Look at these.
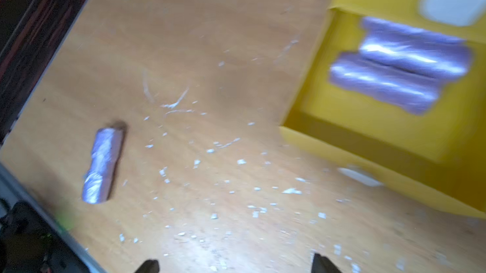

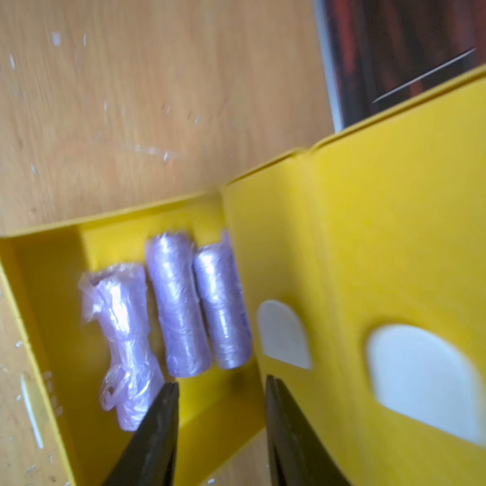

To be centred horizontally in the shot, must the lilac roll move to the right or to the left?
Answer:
right
